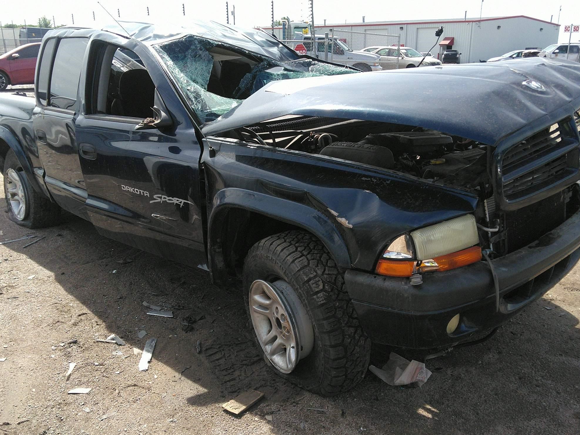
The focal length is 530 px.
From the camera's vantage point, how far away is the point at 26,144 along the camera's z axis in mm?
4918

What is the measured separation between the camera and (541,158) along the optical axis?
2.43 metres

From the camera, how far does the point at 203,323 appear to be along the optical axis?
3.58 meters

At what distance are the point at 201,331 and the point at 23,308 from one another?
56.4 inches

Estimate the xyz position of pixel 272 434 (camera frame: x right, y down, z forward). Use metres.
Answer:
(-0.08, 1.04, 2.50)

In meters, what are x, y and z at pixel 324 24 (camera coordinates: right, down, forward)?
(1.79, -9.98, 27.17)

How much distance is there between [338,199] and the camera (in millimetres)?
2328

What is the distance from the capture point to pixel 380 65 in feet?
67.8

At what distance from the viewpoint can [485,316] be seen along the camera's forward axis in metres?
2.27

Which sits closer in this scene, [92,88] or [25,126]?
[92,88]

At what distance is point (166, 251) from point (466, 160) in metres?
2.00

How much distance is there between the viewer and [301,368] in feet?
8.95

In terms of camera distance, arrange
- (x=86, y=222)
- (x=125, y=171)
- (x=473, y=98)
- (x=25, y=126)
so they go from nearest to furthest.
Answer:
1. (x=473, y=98)
2. (x=125, y=171)
3. (x=25, y=126)
4. (x=86, y=222)

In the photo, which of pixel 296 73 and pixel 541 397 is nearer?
pixel 541 397

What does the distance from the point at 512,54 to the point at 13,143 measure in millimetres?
26896

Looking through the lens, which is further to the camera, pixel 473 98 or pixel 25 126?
pixel 25 126

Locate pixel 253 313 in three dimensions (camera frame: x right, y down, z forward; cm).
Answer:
(-20, 54, 294)

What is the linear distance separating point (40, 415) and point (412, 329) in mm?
1961

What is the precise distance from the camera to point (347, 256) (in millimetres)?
2288

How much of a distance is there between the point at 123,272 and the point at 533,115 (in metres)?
3.36

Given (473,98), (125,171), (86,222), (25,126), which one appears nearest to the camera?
(473,98)

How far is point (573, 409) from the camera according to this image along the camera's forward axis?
255 centimetres

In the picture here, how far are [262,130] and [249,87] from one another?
877mm
